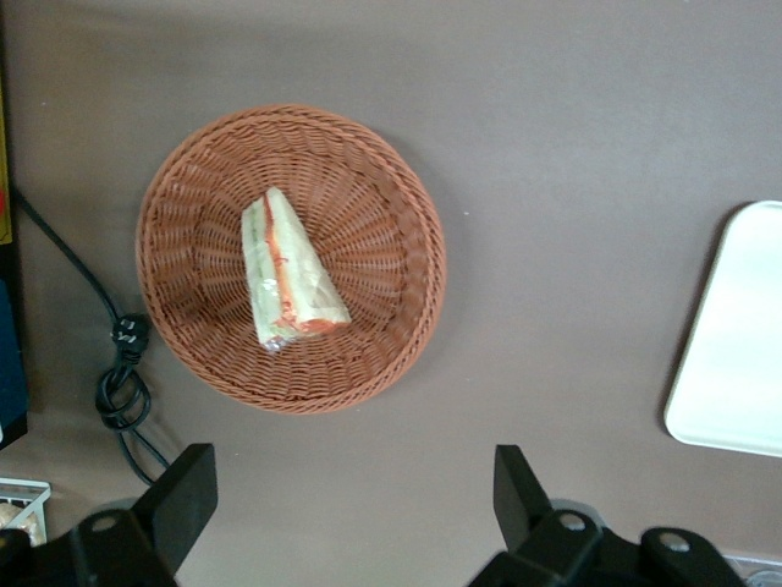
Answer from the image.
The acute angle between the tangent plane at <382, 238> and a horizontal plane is 10 deg.
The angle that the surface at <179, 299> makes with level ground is 61 deg.
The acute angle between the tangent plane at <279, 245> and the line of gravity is 45 deg.
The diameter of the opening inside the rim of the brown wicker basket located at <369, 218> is 0.27 m.
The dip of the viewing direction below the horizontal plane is 75 deg.
